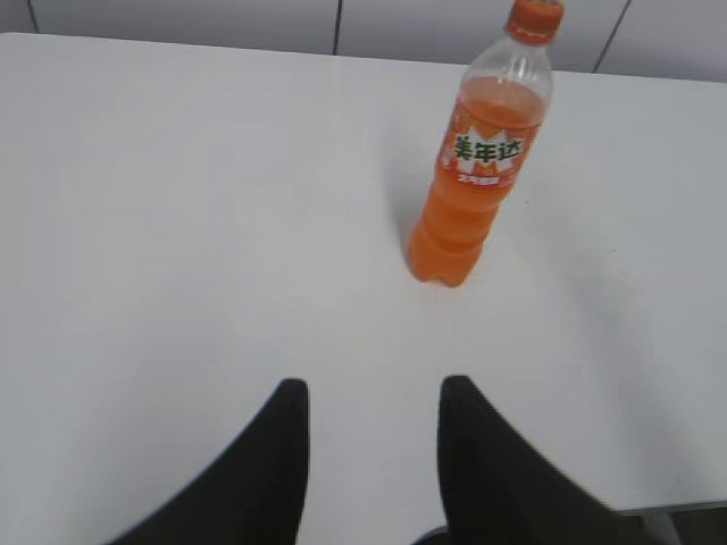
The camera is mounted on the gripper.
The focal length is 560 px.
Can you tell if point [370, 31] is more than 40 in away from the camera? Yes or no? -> No
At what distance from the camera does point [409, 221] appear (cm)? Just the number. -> 49.9
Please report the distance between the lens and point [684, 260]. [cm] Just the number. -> 50.7
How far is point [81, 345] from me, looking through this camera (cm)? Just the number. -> 37.9
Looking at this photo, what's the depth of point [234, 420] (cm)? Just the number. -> 35.6
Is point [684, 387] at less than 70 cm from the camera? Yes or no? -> Yes
